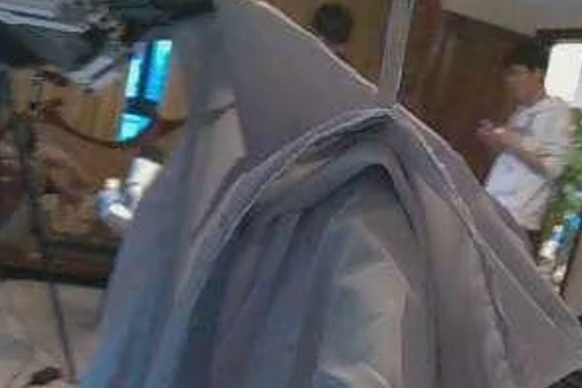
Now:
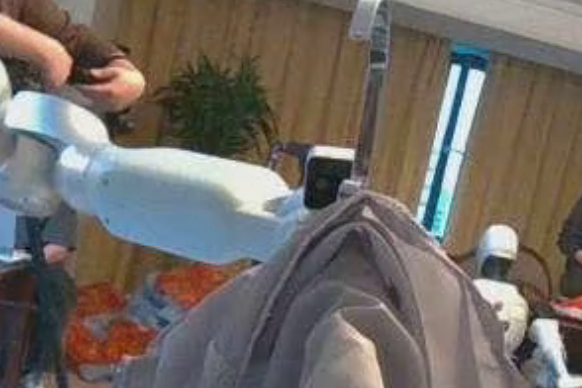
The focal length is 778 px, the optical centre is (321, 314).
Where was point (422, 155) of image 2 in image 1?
hidden
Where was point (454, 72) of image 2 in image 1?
out of view
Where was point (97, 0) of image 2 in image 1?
out of view
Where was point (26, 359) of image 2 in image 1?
out of view
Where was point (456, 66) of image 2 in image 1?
out of view
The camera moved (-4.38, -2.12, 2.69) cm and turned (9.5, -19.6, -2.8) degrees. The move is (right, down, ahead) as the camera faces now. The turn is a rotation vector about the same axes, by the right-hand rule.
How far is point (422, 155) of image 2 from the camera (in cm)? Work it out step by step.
Match in image 1: hidden, so can't triangulate
Estimated depth ~ 531.3 cm
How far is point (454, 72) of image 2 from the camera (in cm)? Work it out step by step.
Match in image 1: out of view, so can't triangulate
Estimated depth ~ 524.5 cm
